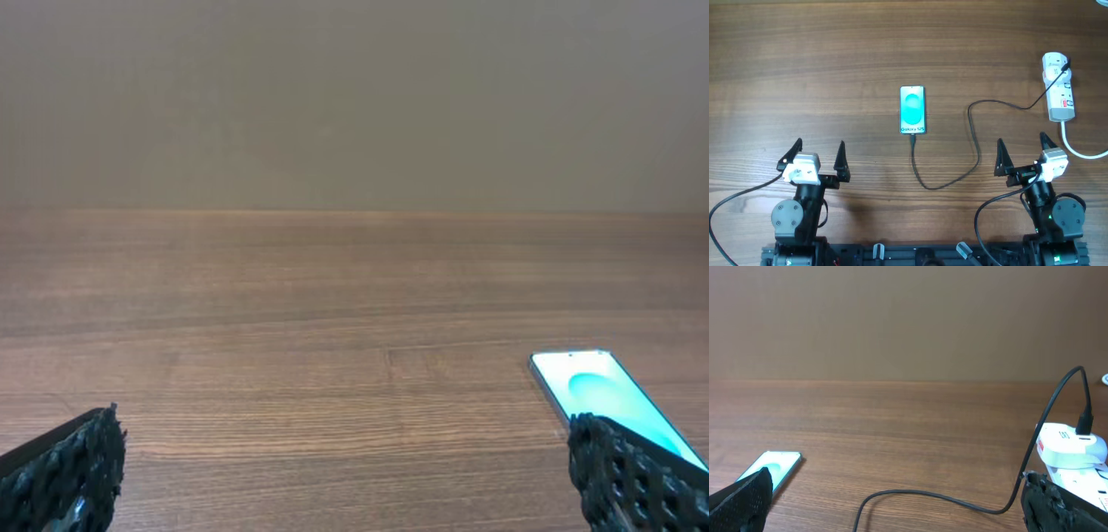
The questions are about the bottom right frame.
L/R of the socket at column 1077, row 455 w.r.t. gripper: right
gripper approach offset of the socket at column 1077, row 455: 173 mm
